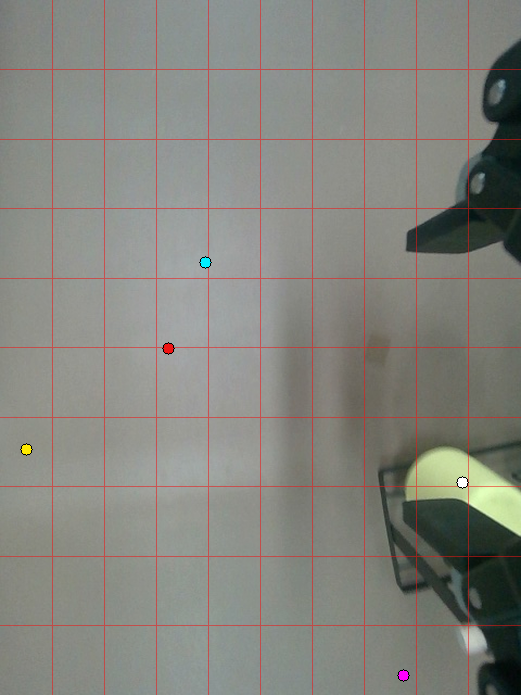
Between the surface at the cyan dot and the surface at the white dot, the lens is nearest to the surface at the white dot.
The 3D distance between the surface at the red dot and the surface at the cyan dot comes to 97 millimetres.
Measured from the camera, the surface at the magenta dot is 449 millimetres away.
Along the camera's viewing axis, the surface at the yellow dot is 427 millimetres out.
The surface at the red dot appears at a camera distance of 436 millimetres.
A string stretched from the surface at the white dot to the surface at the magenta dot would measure 276 millimetres.
